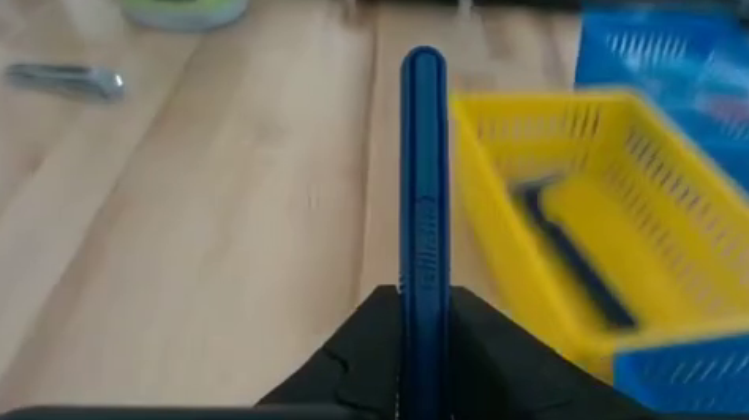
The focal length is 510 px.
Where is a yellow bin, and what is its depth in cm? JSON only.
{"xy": [707, 275], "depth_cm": 23.7}
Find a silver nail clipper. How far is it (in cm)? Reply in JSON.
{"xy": [78, 81], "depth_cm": 32.8}
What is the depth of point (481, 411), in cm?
7.7
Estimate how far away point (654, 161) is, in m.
0.27
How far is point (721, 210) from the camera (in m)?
0.23
